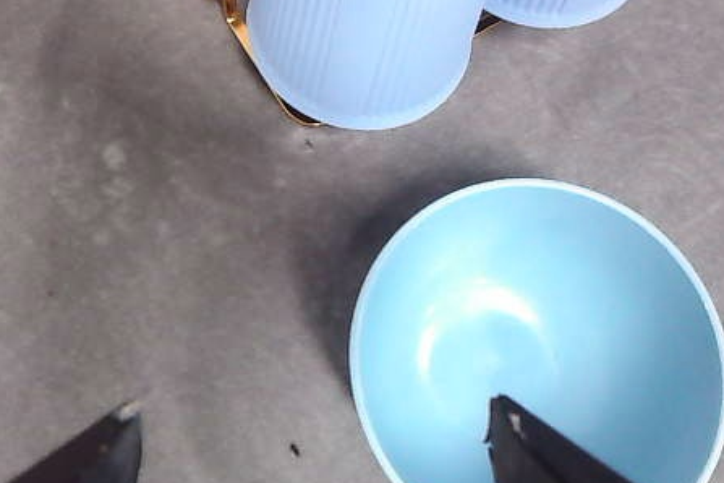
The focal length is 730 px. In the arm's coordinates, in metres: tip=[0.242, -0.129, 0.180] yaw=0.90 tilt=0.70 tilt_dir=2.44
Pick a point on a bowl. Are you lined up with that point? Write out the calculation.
Bowl: at (533, 292)
Going straight down, the gripper lands at: (311, 468)
Offset right in the picture ≈ 0.086 m
Offset up in the picture ≈ 0.063 m
Picture right, in the arm's axes = (cos(yaw), sin(yaw)) = (cos(0.90), sin(0.90)) = (0.622, 0.783)
Picture up, in the arm's axes = (-sin(yaw), cos(yaw)) = (-0.783, 0.622)
Move = offset right × picture right + offset up × picture up = 0.086 × (0.622, 0.783) + 0.063 × (-0.783, 0.622) = (0.004, 0.107) m
Target = tip + move = (0.242, -0.129) + (0.004, 0.107) = (0.246, -0.022) m
Length of the move = √(0.004² + 0.107²) = 0.107 m
Lined up (within 0.02 m)? 0.107 ≥ 0.02, so no
